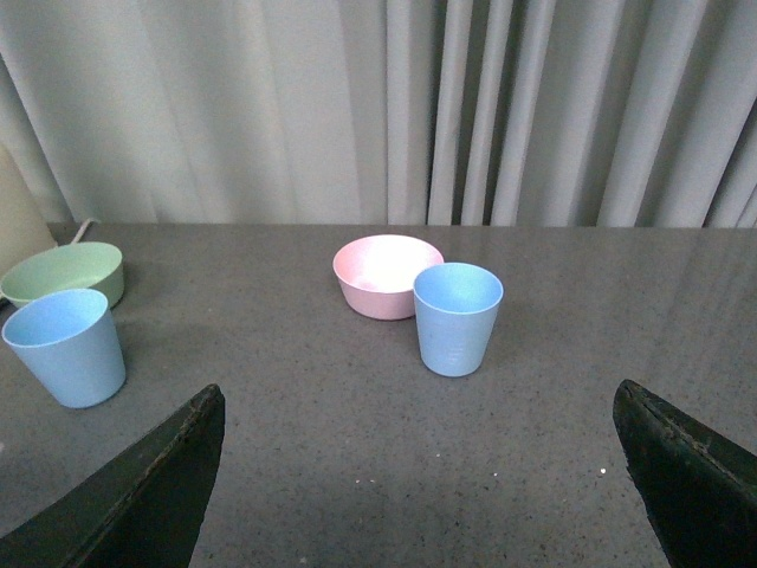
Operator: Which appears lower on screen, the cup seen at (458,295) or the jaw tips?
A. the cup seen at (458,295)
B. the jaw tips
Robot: B
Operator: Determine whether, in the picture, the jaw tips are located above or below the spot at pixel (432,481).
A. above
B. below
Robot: A
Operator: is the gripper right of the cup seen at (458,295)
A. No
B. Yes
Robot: A
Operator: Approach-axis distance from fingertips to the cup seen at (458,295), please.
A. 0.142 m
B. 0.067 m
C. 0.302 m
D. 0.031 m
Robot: C
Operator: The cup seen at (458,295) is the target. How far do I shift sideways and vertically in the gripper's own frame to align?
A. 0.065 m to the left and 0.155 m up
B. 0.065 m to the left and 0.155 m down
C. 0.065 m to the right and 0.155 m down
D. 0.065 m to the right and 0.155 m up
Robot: C
